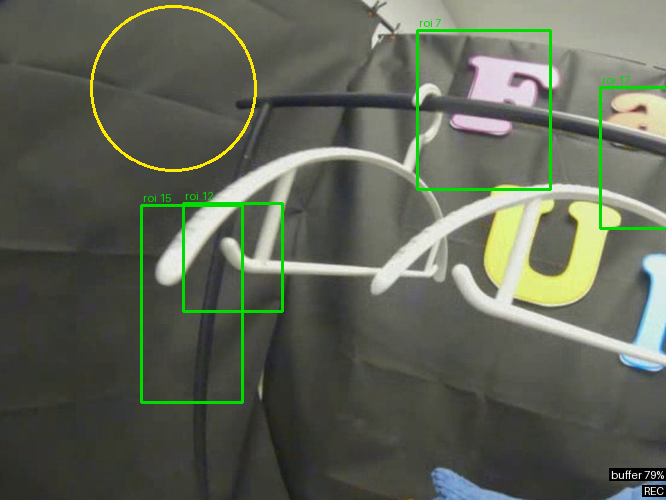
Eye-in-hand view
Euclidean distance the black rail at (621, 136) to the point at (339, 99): 10.5 inches
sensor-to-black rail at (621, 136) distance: 8.8 inches
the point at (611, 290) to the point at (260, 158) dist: 37.2 inches
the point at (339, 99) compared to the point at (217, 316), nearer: The point at (339, 99)
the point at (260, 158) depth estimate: 38.3 inches
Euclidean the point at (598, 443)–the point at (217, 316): 37.1 inches
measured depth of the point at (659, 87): 28.9 inches
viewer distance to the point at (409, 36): 45.4 inches
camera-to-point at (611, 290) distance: 28.4 inches
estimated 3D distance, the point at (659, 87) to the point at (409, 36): 32.9 inches
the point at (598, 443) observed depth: 22.5 inches
